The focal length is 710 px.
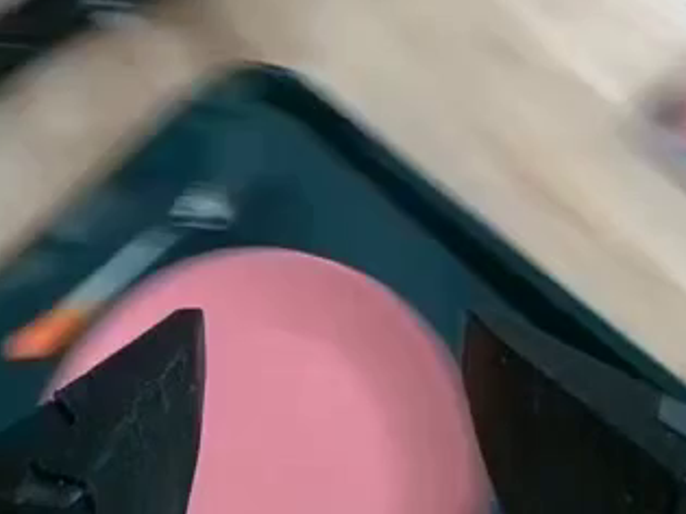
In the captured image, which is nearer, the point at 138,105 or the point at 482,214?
the point at 482,214

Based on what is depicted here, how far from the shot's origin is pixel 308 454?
373 mm

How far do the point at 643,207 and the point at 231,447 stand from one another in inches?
9.98

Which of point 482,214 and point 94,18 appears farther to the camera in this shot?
point 94,18

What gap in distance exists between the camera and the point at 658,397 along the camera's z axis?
0.080 m

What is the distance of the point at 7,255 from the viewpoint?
1.558ft

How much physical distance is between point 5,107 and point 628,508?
599mm

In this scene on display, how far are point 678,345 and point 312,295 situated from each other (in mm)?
184

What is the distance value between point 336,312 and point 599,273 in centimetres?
13.9

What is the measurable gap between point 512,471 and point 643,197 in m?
0.334

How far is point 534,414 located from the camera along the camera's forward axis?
86mm

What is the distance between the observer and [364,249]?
419mm

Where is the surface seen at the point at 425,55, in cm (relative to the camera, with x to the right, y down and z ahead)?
(5.4, -13.3, 46.6)

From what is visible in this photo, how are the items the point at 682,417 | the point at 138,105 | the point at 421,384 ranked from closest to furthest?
1. the point at 682,417
2. the point at 421,384
3. the point at 138,105

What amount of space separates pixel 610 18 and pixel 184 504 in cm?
43.2

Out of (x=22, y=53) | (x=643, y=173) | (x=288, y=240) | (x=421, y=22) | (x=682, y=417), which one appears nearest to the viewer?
(x=682, y=417)

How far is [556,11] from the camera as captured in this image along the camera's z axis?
0.452 meters

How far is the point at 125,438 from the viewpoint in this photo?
65 millimetres

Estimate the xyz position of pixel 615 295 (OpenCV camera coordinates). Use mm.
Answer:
(137, 19, 375)

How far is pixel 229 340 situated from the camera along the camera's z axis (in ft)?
1.332

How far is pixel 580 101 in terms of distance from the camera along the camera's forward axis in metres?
0.423

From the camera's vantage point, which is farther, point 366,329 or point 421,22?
point 421,22

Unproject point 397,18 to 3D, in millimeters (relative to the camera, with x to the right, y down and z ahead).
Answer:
(37, -165, 485)
